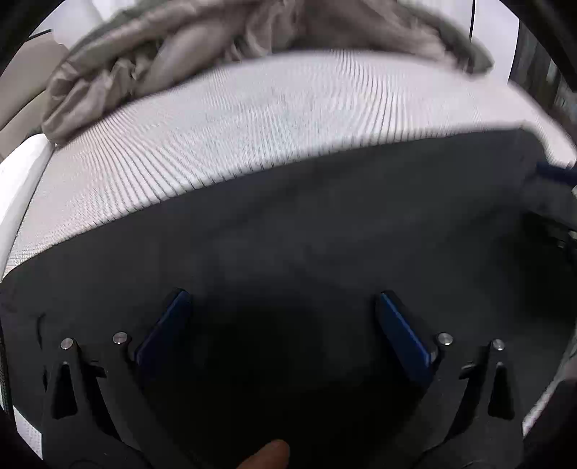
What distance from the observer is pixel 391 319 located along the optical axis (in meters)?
0.093

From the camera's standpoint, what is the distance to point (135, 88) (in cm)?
37.3

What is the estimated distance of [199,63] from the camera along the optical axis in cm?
41.1

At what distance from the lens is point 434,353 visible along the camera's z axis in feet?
0.191

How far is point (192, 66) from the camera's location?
409 mm

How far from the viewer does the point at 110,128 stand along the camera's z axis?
14.43 inches

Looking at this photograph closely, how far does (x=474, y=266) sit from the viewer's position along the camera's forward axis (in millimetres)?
129

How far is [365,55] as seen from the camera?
0.431m
